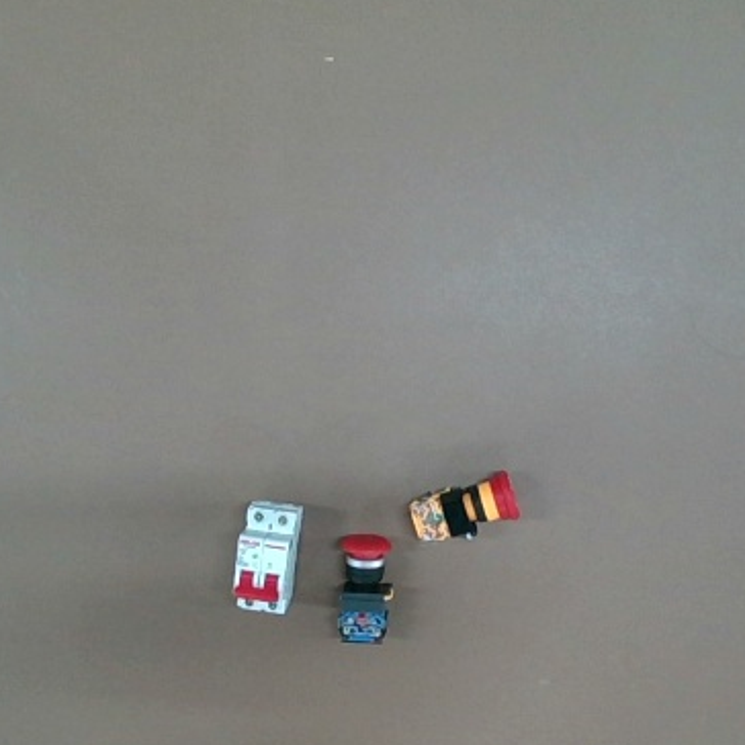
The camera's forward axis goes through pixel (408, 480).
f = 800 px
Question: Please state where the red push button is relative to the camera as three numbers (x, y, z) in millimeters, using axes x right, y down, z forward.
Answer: [-32, 77, 595]

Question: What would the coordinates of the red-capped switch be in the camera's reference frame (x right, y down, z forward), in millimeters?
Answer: [42, 21, 583]

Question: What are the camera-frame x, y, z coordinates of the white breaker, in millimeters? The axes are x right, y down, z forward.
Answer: [-97, 54, 555]

